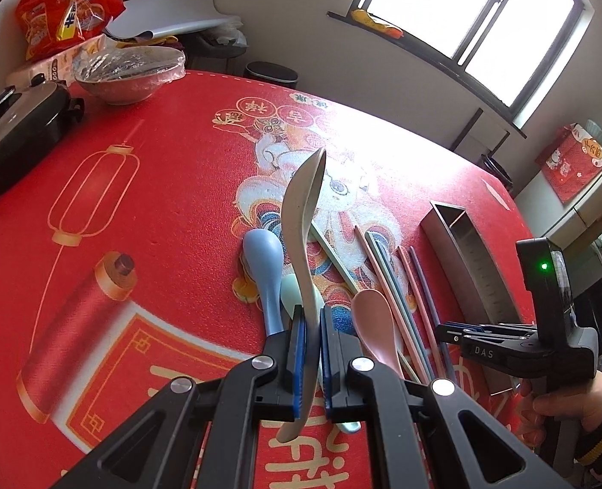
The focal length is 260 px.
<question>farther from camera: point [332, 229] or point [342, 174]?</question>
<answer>point [342, 174]</answer>
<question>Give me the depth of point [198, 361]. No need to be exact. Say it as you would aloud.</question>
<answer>one hundred seventy-three millimetres</answer>
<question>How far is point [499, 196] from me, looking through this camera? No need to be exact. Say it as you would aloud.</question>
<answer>six hundred fourteen millimetres</answer>
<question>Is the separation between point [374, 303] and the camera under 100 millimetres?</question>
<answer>nope</answer>
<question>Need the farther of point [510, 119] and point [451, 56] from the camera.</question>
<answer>point [510, 119]</answer>
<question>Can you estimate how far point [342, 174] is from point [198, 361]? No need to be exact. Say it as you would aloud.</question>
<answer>three hundred five millimetres</answer>
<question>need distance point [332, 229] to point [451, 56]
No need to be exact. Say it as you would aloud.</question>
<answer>one thousand five hundred thirty millimetres</answer>
